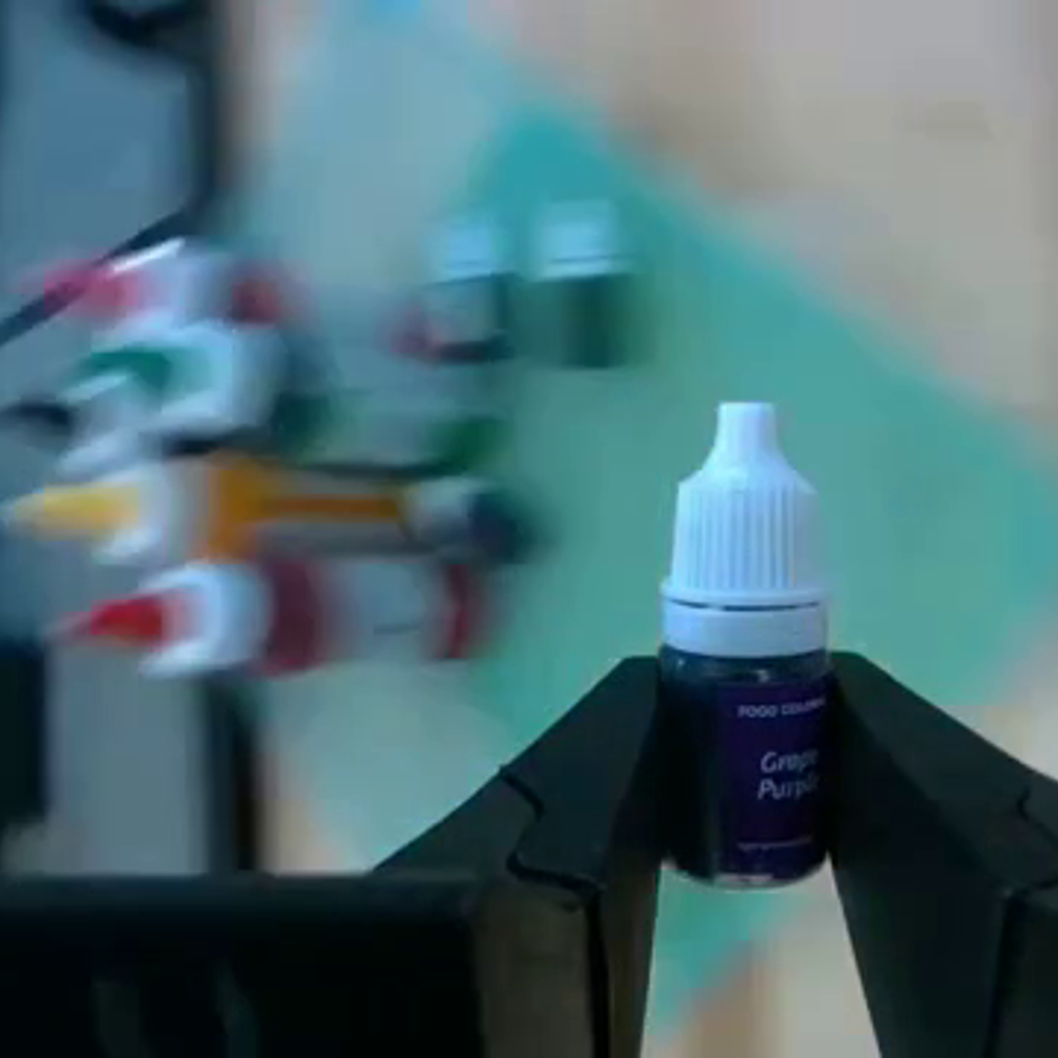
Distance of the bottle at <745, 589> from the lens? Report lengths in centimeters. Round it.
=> 9 cm
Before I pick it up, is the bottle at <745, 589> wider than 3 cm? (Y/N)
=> N
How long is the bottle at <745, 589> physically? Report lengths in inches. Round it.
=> 2 in
